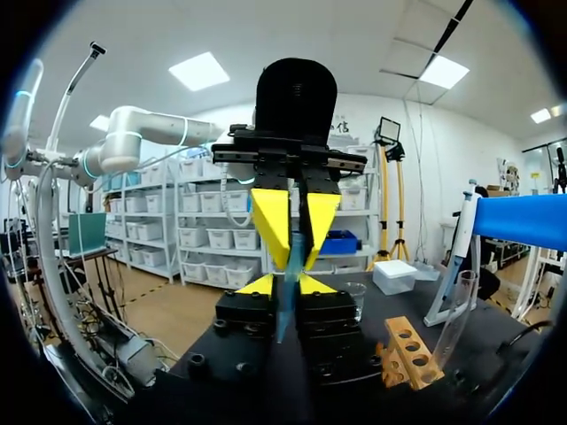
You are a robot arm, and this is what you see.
range to point <417, 255>: 2.10 m
range to point <297, 355>: 0.25 m
range to point <164, 267>: 2.23 m
range to point <148, 243>: 2.12 m
range to point <227, 61>: 1.56 m
range to point <286, 343>: 0.29 m
point <433, 176> camera distance: 2.08 m
3D distance between point <417, 255> and point <164, 267>: 3.66 m
